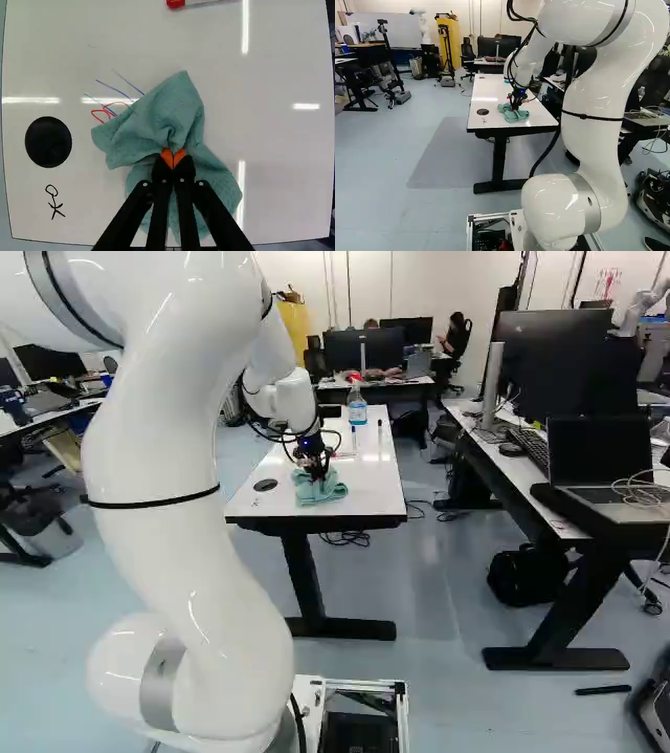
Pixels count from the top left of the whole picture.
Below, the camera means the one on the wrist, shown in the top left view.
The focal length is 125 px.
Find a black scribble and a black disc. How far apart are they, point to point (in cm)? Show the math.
Black scribble: pixel (54, 202), depth ≈ 22.1 cm
Black disc: pixel (48, 142), depth ≈ 21.7 cm
Offset in the image plane ≈ 11.0 cm
Depth offset = 22.1 - 21.7 = 0.4 cm
Total distance = √(offset in the image plane² + depth offset²) = √(11.0² + 0.4²) = 11.0 cm
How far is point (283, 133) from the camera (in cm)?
21.0
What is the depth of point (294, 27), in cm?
20.6
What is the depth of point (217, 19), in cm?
20.7
